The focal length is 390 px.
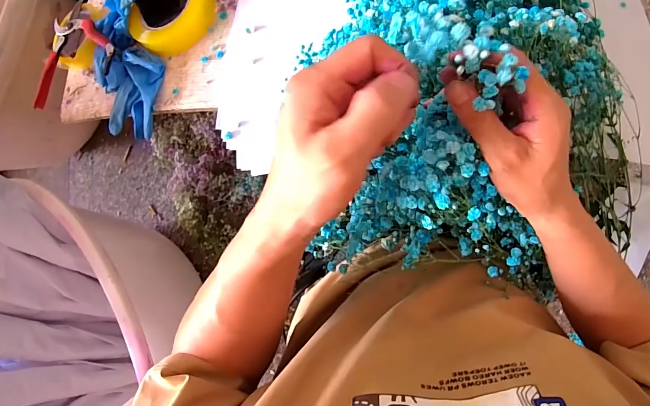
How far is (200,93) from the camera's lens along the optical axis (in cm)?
50.2

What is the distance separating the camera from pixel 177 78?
0.51 metres

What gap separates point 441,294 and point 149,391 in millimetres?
272

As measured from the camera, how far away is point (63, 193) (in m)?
1.27

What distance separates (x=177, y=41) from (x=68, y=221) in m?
0.35

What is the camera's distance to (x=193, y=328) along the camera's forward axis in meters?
0.30

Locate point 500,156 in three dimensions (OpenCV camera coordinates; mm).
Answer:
(111, -31, 230)

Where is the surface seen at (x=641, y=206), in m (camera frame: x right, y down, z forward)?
(1.009, -0.001, 0.949)

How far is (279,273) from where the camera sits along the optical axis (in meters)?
0.26

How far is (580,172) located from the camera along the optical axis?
16.31 inches

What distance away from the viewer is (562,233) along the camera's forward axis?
256mm

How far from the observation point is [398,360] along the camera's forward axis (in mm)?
249

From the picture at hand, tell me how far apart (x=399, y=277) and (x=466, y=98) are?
0.563 ft

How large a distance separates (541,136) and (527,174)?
27 mm

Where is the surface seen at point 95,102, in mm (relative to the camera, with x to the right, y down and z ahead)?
(-377, -162, 536)

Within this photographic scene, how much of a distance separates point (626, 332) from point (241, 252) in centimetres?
34.0

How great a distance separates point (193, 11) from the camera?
0.47 m
